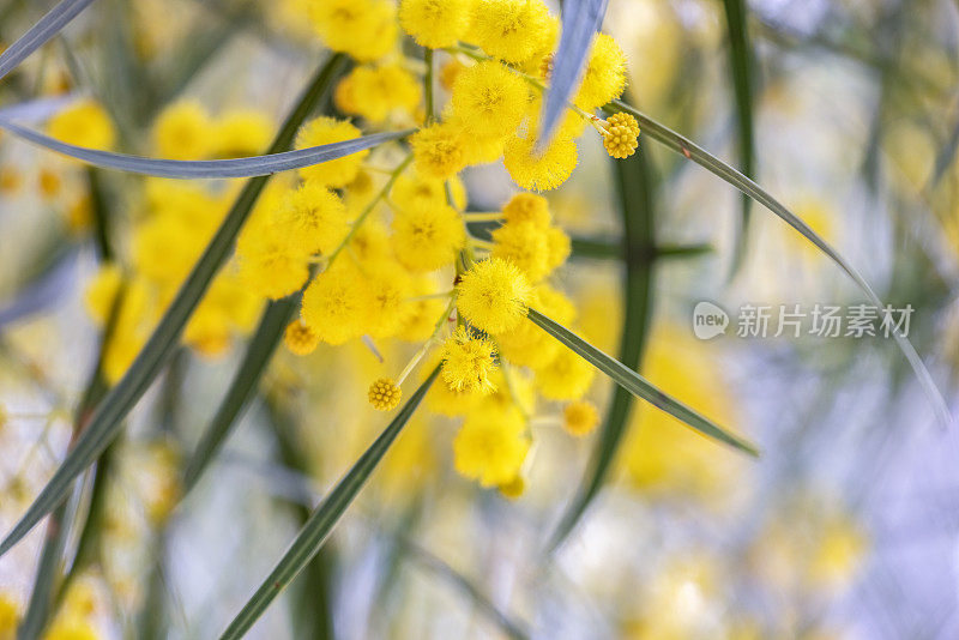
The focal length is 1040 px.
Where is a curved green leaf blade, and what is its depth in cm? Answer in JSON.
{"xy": [629, 331], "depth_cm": 21.6}
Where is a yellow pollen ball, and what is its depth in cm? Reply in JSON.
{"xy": [489, 100], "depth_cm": 15.3}
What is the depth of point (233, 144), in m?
0.236
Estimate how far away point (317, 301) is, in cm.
16.3
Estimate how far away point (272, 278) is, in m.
0.170
